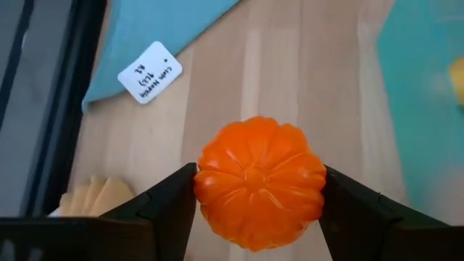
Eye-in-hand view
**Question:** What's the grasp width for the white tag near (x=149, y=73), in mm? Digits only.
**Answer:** 50

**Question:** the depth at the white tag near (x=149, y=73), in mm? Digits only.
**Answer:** 206

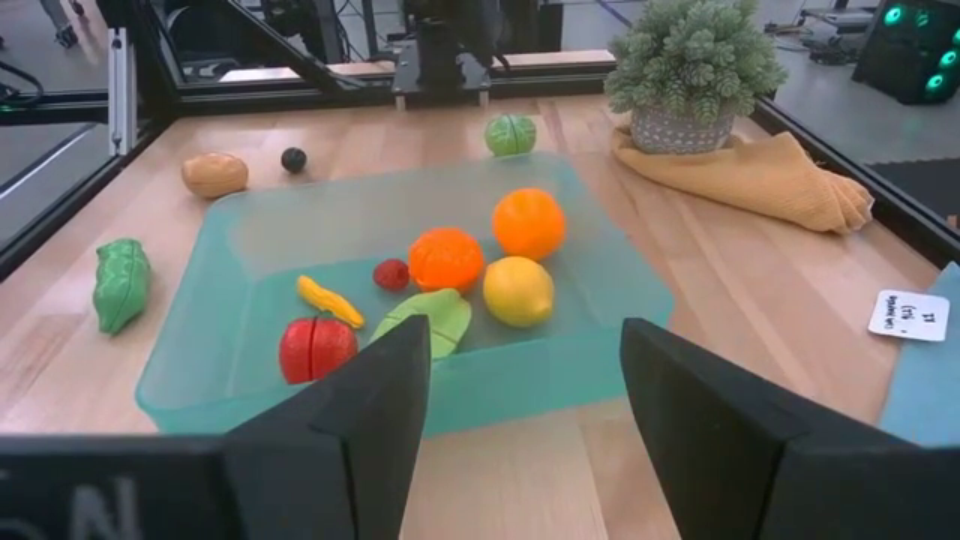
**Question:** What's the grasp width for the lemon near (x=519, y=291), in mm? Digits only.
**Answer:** 43

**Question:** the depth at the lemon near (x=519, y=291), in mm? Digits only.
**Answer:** 297

